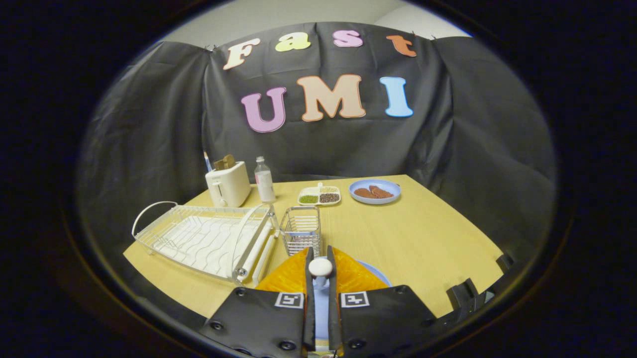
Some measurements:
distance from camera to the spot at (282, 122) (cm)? Roughly 87.8cm.
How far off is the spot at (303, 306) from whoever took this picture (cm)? Somewhere near 5.5cm.
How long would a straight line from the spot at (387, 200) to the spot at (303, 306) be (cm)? They're about 53.4cm apart.
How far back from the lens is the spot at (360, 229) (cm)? Maybe 43.3cm.
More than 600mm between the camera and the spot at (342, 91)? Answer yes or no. Yes
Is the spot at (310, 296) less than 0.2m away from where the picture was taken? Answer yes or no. Yes
